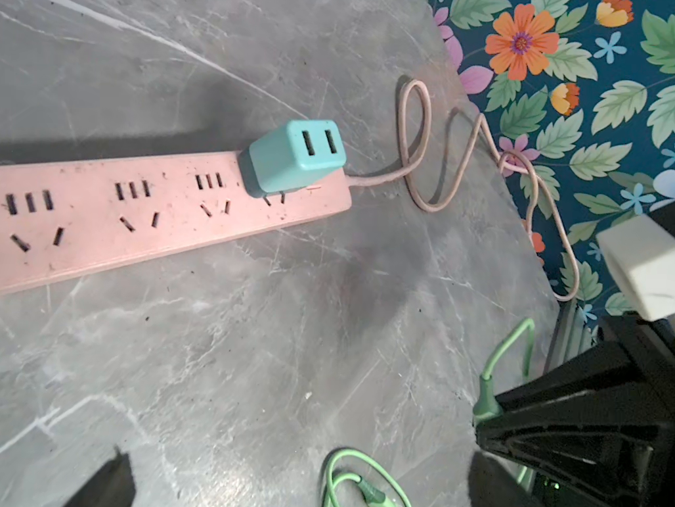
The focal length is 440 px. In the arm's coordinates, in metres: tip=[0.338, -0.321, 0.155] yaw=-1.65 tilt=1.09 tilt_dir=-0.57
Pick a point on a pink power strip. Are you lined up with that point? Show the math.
Pink power strip: pixel (31, 225)
Going straight down, the gripper lands at: (91, 464)
Gap right in the image ≈ -0.048 m
Gap up in the image ≈ 0.079 m
Image right, in the arm's axes = (cos(yaw), sin(yaw)) = (cos(-1.65), sin(-1.65)) = (-0.079, -0.997)
Image up, in the arm's axes = (-sin(yaw), cos(yaw)) = (0.997, -0.079)
Move = gap right · image right + gap up · image up = -0.048 · (-0.079, -0.997) + 0.079 · (0.997, -0.079) = (0.083, 0.042) m
New position = tip + move = (0.338, -0.321) + (0.083, 0.042) = (0.421, -0.279) m
Distance to move = √(0.083² + 0.042²) = 0.093 m
Lined up (within 0.02 m)? 0.093 ≥ 0.02, so no
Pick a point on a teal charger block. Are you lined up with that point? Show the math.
Teal charger block: pixel (298, 154)
Going straight down, the gripper lands at: (91, 464)
Gap right in the image ≈ 0.047 m
Gap up in the image ≈ 0.130 m
Image right, in the arm's axes = (cos(yaw), sin(yaw)) = (cos(-1.65), sin(-1.65)) = (-0.079, -0.997)
Image up, in the arm's axes = (-sin(yaw), cos(yaw)) = (0.997, -0.079)
Move = gap right · image right + gap up · image up = 0.047 · (-0.079, -0.997) + 0.130 · (0.997, -0.079) = (0.126, -0.057) m
New position = tip + move = (0.338, -0.321) + (0.126, -0.057) = (0.464, -0.378) m
Distance to move = √(0.126² + (-0.057)²) = 0.138 m
Lined up (within 0.02 m)? 0.138 ≥ 0.02, so no
